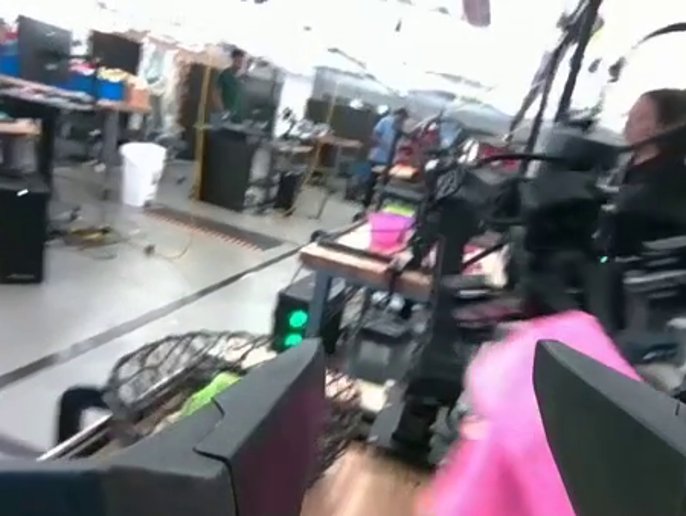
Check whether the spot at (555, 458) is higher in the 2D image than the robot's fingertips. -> no
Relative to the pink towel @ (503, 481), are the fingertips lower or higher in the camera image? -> higher
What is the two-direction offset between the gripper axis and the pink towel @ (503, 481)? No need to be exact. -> right: 2 inches, then down: 7 inches
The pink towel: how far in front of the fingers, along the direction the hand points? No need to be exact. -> 6 inches
